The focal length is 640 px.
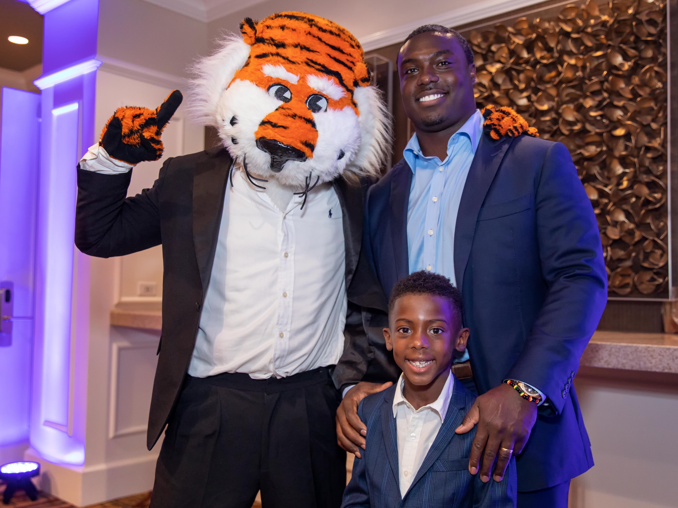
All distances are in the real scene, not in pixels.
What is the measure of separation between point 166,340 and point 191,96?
2.03 feet

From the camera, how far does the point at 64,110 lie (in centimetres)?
390

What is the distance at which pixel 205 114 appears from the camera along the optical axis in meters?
1.62

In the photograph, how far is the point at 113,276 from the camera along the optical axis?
3764 millimetres

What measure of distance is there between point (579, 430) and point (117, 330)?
301 cm

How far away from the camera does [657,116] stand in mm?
2351

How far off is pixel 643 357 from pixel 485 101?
140 centimetres

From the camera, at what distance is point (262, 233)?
1.61m

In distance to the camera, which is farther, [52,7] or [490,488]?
[52,7]

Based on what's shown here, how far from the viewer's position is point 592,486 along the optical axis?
2496mm

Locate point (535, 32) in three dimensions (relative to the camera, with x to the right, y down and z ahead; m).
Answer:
(0.84, -0.95, 2.69)

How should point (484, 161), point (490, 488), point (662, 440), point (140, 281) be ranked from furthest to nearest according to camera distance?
point (140, 281) → point (662, 440) → point (484, 161) → point (490, 488)

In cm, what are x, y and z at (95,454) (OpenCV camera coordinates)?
(-137, 114, 366)

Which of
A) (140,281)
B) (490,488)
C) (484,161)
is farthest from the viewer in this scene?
(140,281)

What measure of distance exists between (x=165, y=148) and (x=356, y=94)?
2.86 m

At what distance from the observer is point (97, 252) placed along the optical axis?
1.62 meters

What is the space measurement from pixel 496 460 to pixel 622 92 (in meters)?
1.83

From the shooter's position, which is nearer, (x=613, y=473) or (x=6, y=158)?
(x=613, y=473)

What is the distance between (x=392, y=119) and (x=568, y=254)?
2.14m

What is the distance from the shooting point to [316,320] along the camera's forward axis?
1.61 metres

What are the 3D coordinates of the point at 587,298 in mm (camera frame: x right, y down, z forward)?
(483, 87, 1212)

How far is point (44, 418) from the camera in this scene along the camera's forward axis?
3.94m

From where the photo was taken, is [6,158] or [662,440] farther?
[6,158]
